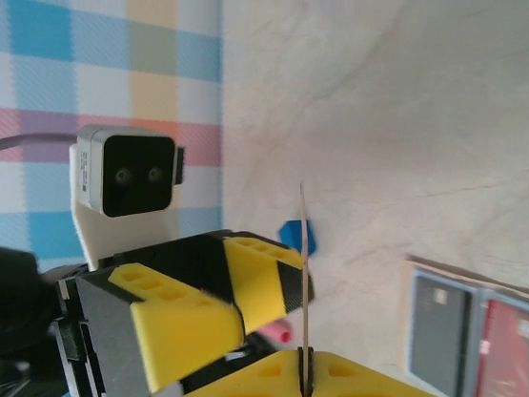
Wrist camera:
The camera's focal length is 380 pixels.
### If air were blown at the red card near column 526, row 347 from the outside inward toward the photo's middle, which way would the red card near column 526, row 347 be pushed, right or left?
left

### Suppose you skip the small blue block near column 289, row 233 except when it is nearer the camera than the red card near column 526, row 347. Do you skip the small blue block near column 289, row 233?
yes

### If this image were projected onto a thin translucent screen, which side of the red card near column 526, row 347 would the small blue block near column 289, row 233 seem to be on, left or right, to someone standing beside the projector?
left

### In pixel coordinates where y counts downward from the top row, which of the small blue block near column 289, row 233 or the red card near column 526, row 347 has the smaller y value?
the small blue block

